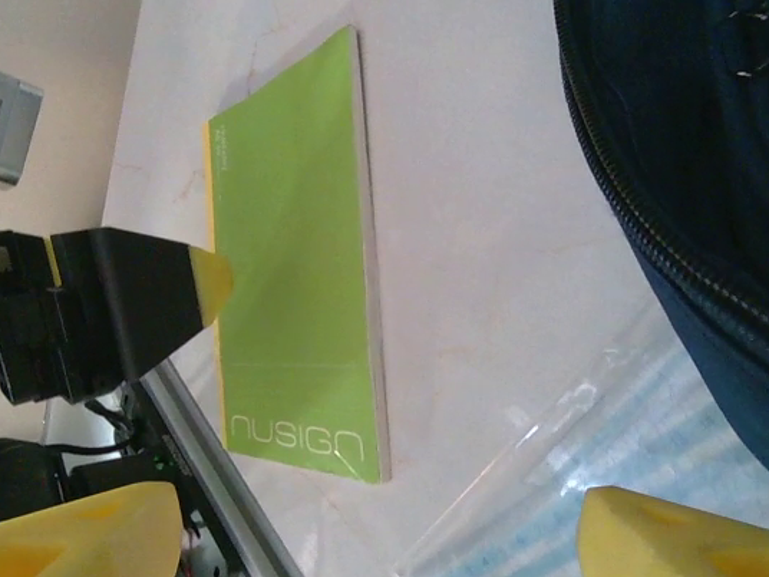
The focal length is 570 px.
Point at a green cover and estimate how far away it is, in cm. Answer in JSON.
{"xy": [290, 194], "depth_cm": 30.3}
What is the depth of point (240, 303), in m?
0.345
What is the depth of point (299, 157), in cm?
29.7
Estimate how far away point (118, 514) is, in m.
0.078
